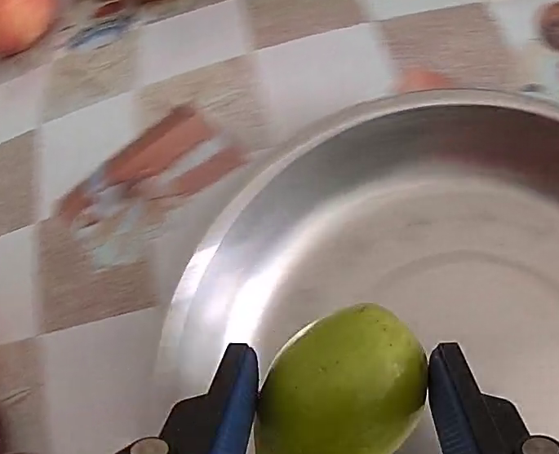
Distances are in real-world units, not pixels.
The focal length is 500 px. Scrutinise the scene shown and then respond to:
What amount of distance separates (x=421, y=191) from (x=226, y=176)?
0.09 m

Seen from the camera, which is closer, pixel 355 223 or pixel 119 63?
pixel 355 223

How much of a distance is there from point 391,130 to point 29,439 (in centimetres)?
21.5

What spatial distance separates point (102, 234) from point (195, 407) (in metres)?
0.16

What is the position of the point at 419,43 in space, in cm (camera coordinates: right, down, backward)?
(7.0, -9.5, -23.8)

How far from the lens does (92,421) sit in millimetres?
198

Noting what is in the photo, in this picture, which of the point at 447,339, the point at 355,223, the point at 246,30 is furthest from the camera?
the point at 246,30

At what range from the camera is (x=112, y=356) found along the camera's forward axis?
0.21 meters

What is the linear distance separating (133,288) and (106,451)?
0.243 feet

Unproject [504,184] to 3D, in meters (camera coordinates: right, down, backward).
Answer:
(0.097, -0.019, -0.201)

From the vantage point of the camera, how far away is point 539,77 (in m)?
0.22

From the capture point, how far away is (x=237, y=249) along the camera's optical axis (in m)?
0.19

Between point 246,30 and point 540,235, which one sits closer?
point 540,235

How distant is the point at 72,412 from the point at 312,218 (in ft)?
0.45

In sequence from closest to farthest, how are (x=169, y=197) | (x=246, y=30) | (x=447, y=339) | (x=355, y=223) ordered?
1. (x=447, y=339)
2. (x=355, y=223)
3. (x=169, y=197)
4. (x=246, y=30)

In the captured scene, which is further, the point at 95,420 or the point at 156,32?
the point at 156,32

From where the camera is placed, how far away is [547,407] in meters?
0.17

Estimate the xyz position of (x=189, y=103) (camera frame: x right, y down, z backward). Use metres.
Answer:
(-0.047, -0.064, -0.251)

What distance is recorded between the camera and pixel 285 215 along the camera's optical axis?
0.20 m

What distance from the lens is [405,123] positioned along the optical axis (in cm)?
19.8

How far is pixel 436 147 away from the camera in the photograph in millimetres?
204

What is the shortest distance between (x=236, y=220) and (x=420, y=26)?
14.7 cm

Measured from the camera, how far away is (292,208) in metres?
0.20
